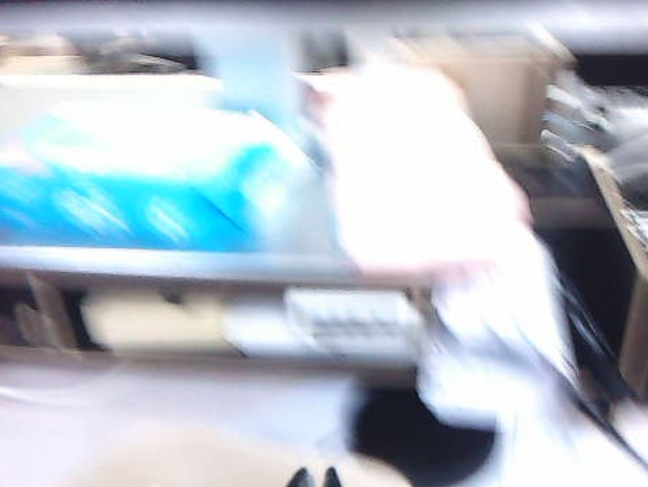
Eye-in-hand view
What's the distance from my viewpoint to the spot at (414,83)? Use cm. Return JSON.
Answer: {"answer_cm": 47.1}
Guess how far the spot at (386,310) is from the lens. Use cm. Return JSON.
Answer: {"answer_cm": 39.2}
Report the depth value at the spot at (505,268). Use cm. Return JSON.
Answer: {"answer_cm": 37.4}
